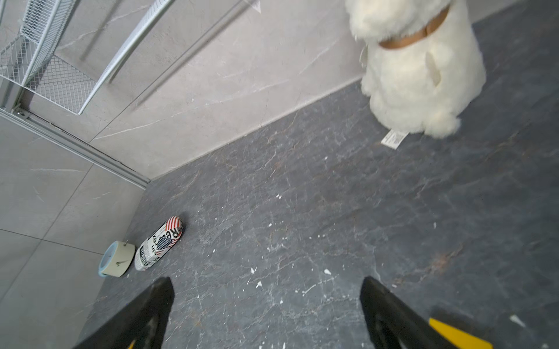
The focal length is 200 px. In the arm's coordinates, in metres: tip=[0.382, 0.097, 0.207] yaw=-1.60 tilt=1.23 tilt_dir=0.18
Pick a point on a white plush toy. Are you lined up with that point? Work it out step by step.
White plush toy: pixel (424, 78)
Spot straight below the gripper: (357, 326)
Offset right in the image ≈ 0.152 m
Offset up in the image ≈ 0.203 m
Image right, in the arm's axes = (cos(yaw), sin(yaw)) = (cos(-1.60), sin(-1.60)) = (-0.029, -1.000)
Image up, in the arm's axes = (-sin(yaw), cos(yaw)) = (1.000, -0.029)
Move = offset right × image right + offset up × image up = 0.152 × (-0.029, -1.000) + 0.203 × (1.000, -0.029) = (0.199, -0.158) m
Goal = tip + move = (0.382, 0.097) + (0.199, -0.158) = (0.581, -0.061) m
Distance to move = √(0.199² + (-0.158)²) = 0.254 m
Lined up (within 0.02 m)? 0.254 ≥ 0.02, so no
